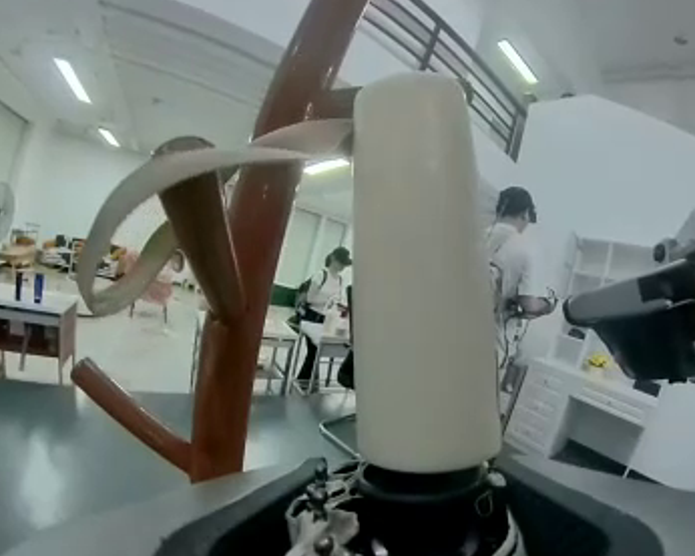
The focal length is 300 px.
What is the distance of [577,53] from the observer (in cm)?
343.7

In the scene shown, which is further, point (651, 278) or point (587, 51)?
point (587, 51)

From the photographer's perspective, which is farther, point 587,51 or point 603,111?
point 587,51

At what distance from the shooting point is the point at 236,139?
4.238 metres

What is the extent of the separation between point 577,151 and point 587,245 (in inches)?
43.31

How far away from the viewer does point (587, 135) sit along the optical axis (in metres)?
2.365

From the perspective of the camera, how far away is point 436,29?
7.854 ft

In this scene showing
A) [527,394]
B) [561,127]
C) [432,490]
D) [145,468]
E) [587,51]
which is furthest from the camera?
[587,51]

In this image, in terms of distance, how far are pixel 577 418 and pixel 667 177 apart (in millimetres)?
2286

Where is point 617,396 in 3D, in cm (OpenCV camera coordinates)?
(174.6, 75.8, 139.7)

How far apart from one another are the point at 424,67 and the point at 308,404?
3.017 m

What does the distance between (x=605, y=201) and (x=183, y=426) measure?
361.5 centimetres

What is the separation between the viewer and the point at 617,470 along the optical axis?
4.949 ft

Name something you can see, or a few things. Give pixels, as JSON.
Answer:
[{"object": "coat rack", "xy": [268, 179]}]

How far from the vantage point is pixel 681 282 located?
5.82 inches

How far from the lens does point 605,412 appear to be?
5.763 ft

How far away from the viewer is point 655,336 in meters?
0.169

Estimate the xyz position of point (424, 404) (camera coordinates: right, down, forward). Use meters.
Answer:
(0.023, 0.040, 0.087)
